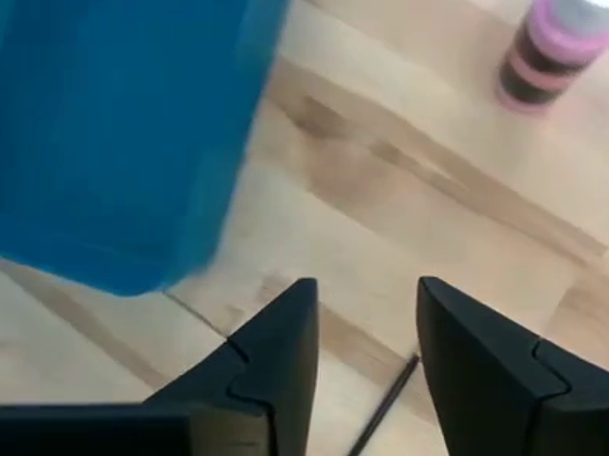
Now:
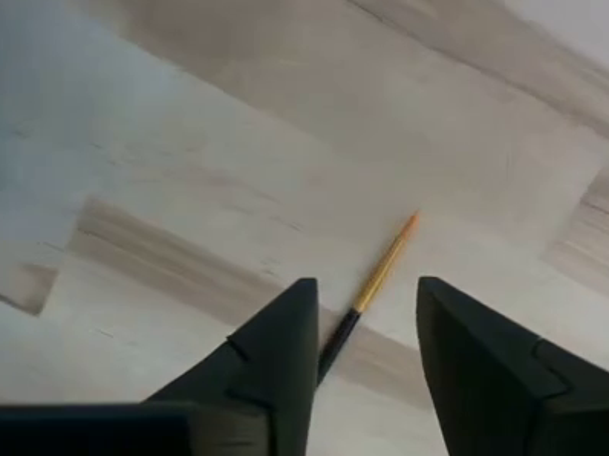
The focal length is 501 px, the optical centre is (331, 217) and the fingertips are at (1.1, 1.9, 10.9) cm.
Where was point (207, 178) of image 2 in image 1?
[341, 268]
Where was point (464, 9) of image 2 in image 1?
[484, 187]
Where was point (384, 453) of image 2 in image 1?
out of view
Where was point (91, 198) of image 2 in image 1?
[274, 271]
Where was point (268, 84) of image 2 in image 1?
[379, 219]
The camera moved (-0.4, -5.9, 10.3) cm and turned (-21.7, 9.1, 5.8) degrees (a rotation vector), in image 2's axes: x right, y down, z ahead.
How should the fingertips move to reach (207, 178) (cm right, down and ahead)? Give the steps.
Match in image 1: (341, 268)
Lens distortion: small
Without the rotation = (341, 268) rotated by (21.7, -9.1, -5.8) degrees = (254, 77)
Disparity in y = 77 − 178 = -101 px
Pixels from centre = 77 − 217 = -140 px
Depth = (focal length × move down − pixels from centre × move ahead) ÷ disparity = (501 × (-5.9) − (-140) × 10.3) ÷ (-101) = (-2955.9 − (-1442)) ÷ (-101) = -1513.9 ÷ (-101) = 15.0 cm
Right of the camera = (x − centre x) × depth ÷ focal length = (207 − 331) × 15.0 ÷ 501 = -3.7 cm
Down from the camera = (y − centre y) × depth ÷ focal length = (178 − 217) × 15.0 ÷ 501 = -1.2 cm
Offset = (right, down, depth) − fingertips = (-3.7, -1.2, 15.0) − (1.1, 1.9, 10.9) = (-4.8, -3.1, 4.1) cm
Between the fingers? no
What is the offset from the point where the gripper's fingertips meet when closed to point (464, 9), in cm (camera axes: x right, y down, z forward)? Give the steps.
Match in image 1: (484, 187)
Lens distortion: small
Without the rotation = (484, 187) rotated by (21.7, -9.1, -5.8) degrees = (397, -26)
Disparity in x = 397 − 464 = -67 px
Pixels from centre = 397 − 331 = 66 px
Depth = (focal length × move right − pixels from centre × move ahead) ÷ disparity = (501 × (-0.4) − 66 × 10.3) ÷ (-67) = (-200.4 − 679.8) ÷ (-67) = -880.2 ÷ (-67) = 13.1 cm
Right of the camera = (x − centre x) × depth ÷ focal length = (464 − 331) × 13.1 ÷ 501 = 3.5 cm
Down from the camera = (y − centre y) × depth ÷ focal length = (9 − 217) × 13.1 ÷ 501 = -5.4 cm
Offset = (right, down, depth) − fingertips = (3.5, -5.4, 13.1) − (1.1, 1.9, 10.9) = (2.4, -7.3, 2.2) cm
Between the fingers? no
